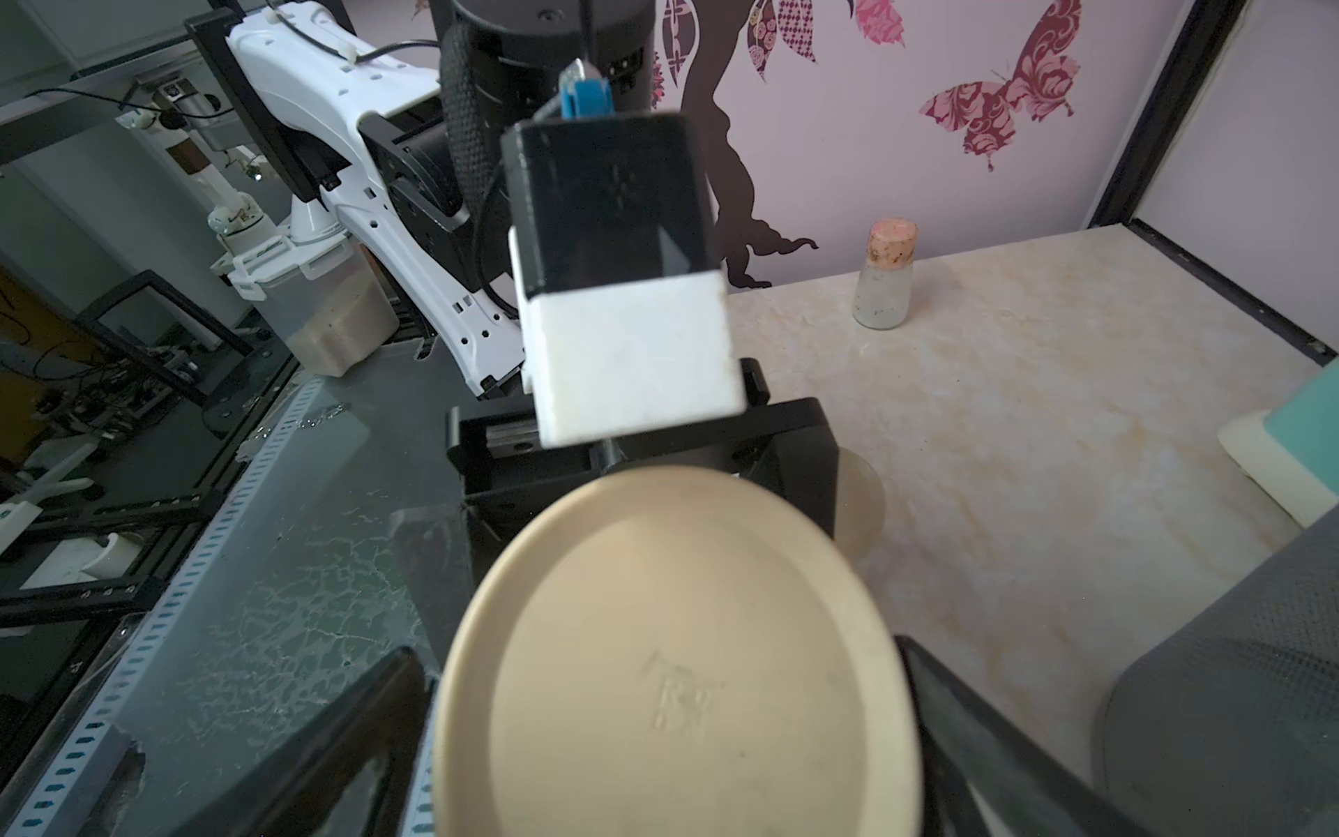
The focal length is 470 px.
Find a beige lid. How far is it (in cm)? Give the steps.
Pixel: (676, 681)
Edge pixels: (450, 651), (895, 651)
Size in pixels = 895 − 450 = 445 px
Real size ≈ 7.8 cm
Depth = focal length × real size ÷ size in pixels = 470 × 7.8 ÷ 445 = 8.2 cm
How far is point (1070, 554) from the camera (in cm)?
38.3
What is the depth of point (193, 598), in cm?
52.4
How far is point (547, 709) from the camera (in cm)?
8.0
